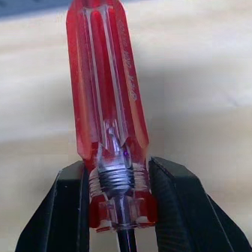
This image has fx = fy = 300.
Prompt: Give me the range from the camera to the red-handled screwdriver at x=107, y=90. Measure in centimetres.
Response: 10 centimeters

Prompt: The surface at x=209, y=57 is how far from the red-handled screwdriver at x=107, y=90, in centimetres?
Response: 13 centimeters

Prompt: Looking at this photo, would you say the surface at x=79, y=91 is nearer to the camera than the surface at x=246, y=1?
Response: Yes

